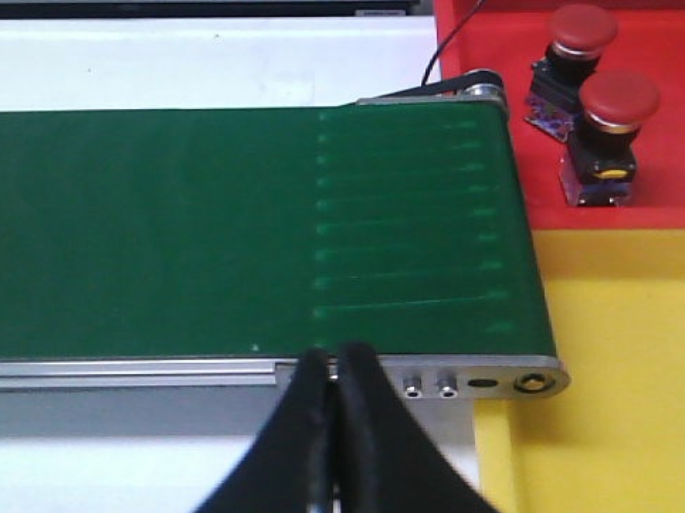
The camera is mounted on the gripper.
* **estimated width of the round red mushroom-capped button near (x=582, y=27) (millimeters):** 36
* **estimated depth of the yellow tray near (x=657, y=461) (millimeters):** 308
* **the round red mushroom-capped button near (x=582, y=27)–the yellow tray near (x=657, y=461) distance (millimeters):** 229
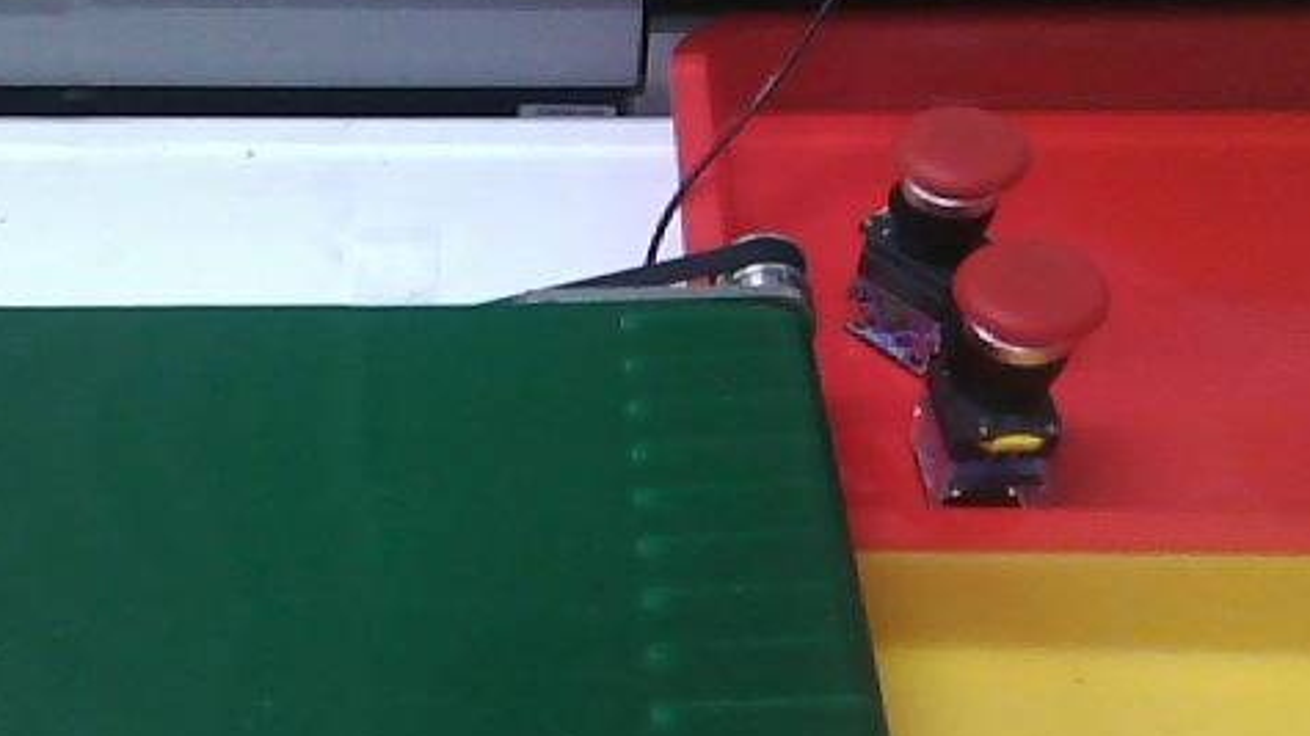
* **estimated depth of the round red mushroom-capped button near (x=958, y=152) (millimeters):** 395
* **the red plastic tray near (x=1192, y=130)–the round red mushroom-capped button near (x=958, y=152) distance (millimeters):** 183
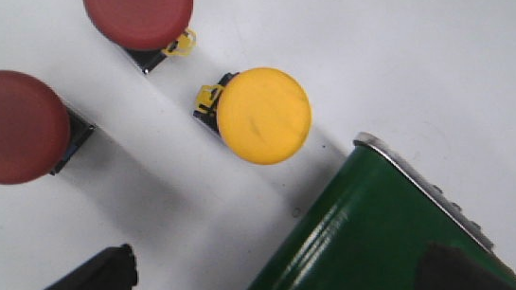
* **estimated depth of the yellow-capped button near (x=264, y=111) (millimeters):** 185
